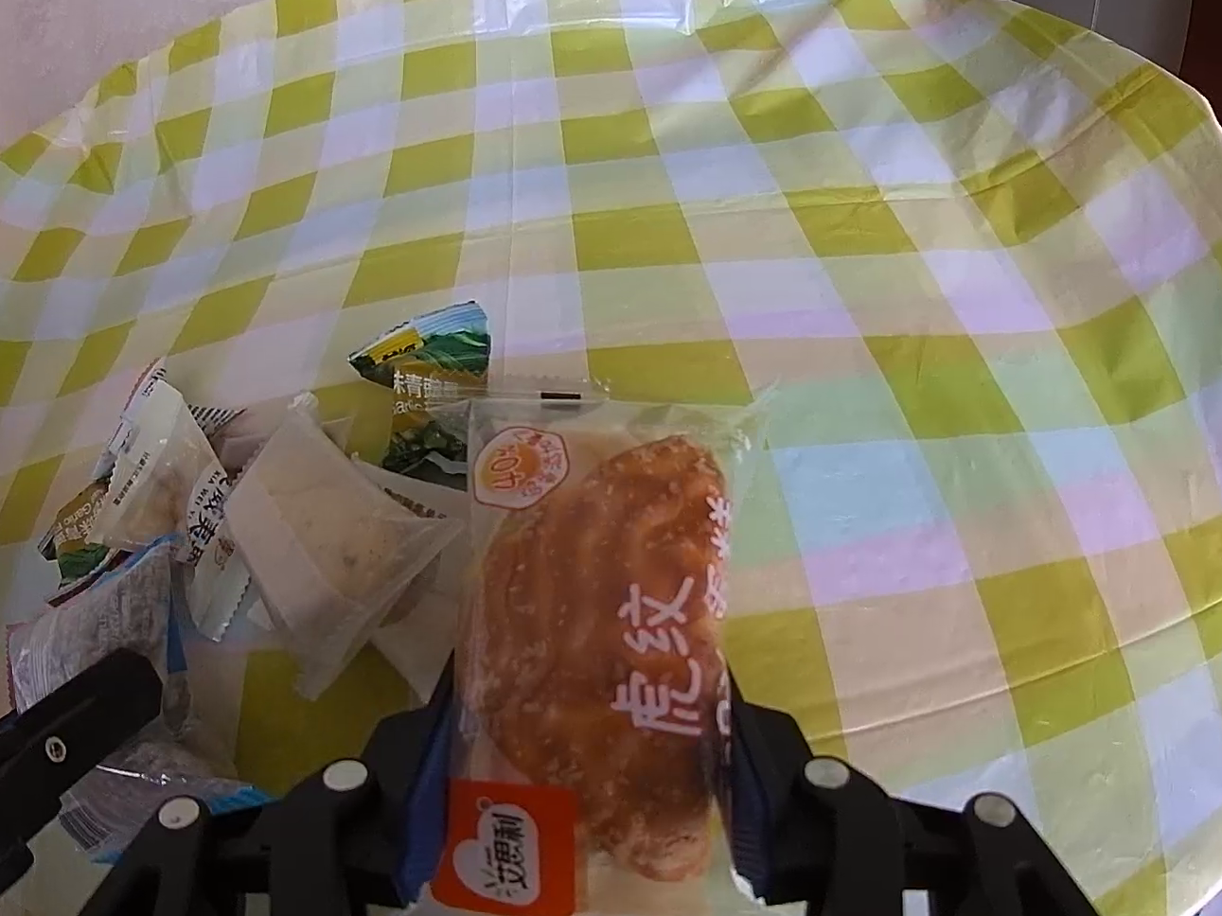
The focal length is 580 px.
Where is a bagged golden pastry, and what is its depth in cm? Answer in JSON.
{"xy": [593, 668], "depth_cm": 9.4}
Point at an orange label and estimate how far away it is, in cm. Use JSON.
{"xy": [508, 852], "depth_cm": 8.5}
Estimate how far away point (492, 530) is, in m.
0.11
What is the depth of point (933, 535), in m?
0.16
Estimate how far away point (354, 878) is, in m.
0.06
